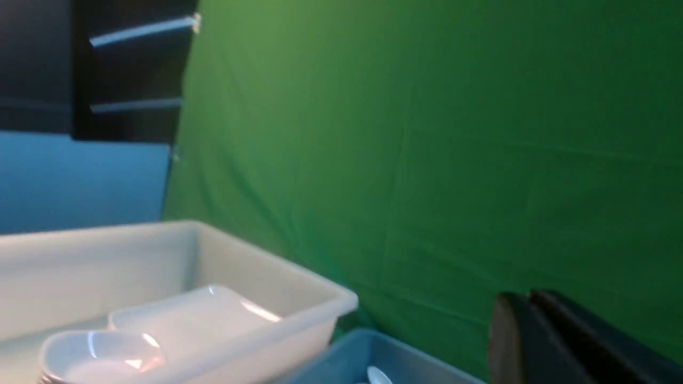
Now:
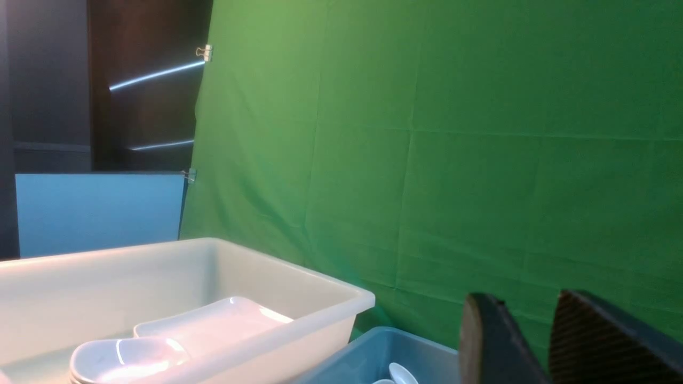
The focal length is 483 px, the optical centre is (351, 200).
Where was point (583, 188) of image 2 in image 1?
[578, 207]
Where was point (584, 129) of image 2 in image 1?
[585, 147]
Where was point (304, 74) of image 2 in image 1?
[300, 60]
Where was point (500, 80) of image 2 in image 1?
[503, 88]
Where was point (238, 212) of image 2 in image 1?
[222, 197]
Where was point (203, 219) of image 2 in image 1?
[186, 201]
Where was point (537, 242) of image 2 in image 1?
[526, 257]
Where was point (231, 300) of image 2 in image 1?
[211, 290]
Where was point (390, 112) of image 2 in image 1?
[387, 109]
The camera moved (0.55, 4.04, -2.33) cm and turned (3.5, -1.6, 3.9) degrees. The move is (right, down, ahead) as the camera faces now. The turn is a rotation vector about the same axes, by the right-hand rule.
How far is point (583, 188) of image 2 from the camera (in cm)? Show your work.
In image 1: (578, 207)
Lens distortion: small
Without the rotation = (578, 207) rotated by (-3.5, 1.6, -3.9) degrees = (596, 221)
Parallax in y = 221 − 188 = 33 px
Pixels from centre = 221 − 200 = 21 px
Depth = (focal length × move down − pixels from centre × move ahead) ÷ parallax = (483 × 4.04 − 21 × (-2.33)) ÷ 33 = (1951.32 − (-48.93)) ÷ 33 = 2000.25 ÷ 33 = 60.6 cm
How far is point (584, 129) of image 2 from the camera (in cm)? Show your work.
In image 1: (585, 147)
Lens distortion: small
Without the rotation = (585, 147) rotated by (-3.5, 1.6, -3.9) degrees = (597, 160)
Parallax in y = 160 − 129 = 31 px
Pixels from centre = 160 − 200 = -40 px
Depth = (focal length × move down − pixels from centre × move ahead) ÷ parallax = (483 × 4.04 − (-40) × (-2.33)) ÷ 31 = (1951.32 − 93.2) ÷ 31 = 1858.12 ÷ 31 = 59.9 cm
